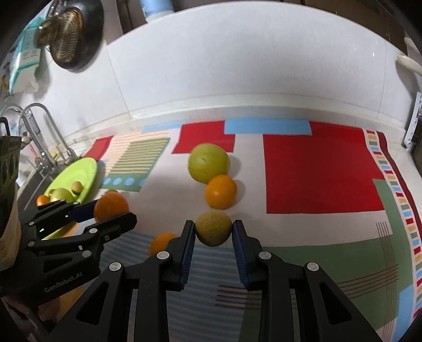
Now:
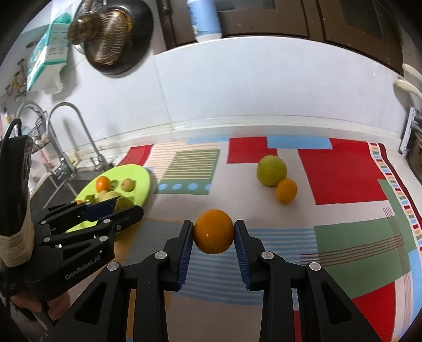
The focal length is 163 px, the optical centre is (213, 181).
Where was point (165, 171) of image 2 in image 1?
[114, 164]
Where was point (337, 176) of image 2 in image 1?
[312, 172]
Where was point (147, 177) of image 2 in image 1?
[94, 171]
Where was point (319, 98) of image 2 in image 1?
[294, 71]
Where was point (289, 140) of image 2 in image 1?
[254, 123]
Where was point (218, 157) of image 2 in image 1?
[165, 147]
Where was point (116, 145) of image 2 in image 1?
[86, 137]
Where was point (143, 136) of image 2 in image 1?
[106, 128]
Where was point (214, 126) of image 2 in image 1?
[168, 112]
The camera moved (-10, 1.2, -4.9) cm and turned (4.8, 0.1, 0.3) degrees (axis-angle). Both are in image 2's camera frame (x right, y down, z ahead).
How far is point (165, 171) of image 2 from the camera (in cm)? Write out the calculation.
Same point in image 1: (114, 164)
Lens distortion: too large to triangulate
Depth by eye ≈ 34.2 cm
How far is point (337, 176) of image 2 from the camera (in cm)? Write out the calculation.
Same point in image 1: (312, 172)
Lens distortion: too large to triangulate
Depth by eye ≈ 24.0 cm
